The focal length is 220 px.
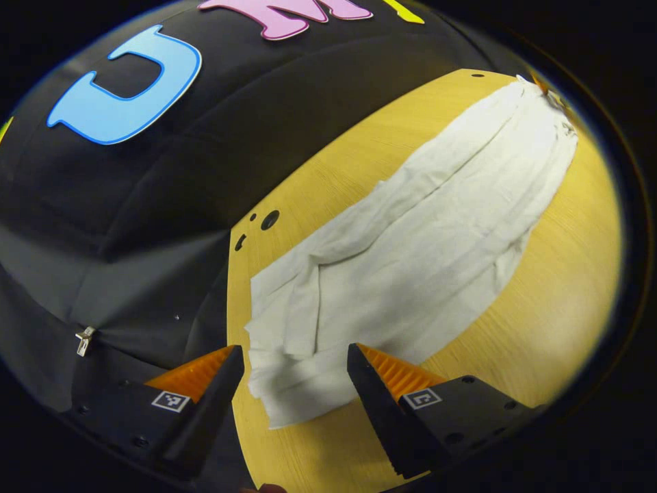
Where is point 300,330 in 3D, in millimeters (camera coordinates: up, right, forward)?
(-102, -27, 217)

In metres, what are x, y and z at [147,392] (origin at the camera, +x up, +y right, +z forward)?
(-0.069, -0.070, 0.045)

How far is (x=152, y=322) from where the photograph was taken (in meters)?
0.433

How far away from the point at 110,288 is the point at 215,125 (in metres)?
0.544

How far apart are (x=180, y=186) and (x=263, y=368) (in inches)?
17.58

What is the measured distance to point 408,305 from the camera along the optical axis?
17.0cm

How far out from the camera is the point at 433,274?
0.568ft

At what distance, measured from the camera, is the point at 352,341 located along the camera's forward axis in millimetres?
179

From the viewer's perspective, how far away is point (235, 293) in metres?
0.363

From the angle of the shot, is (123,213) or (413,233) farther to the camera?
(123,213)

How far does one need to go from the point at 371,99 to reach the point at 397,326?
56.7 cm

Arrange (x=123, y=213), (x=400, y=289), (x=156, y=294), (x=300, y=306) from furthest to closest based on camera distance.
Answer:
(x=156, y=294), (x=123, y=213), (x=300, y=306), (x=400, y=289)

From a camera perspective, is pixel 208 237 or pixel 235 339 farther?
pixel 208 237

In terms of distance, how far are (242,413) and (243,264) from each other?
1.019 ft

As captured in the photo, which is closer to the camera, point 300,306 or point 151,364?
point 300,306

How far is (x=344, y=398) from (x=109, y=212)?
602 millimetres

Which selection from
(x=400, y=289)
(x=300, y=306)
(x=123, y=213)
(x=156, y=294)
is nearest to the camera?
(x=400, y=289)

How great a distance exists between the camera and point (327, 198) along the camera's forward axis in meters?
0.371

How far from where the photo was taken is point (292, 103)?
36.9cm

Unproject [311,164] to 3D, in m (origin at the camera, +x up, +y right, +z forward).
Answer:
(0.235, -0.038, 0.519)

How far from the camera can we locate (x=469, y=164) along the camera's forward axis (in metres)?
0.205

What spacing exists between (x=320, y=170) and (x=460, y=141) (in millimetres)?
312

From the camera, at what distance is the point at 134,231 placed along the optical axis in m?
0.389
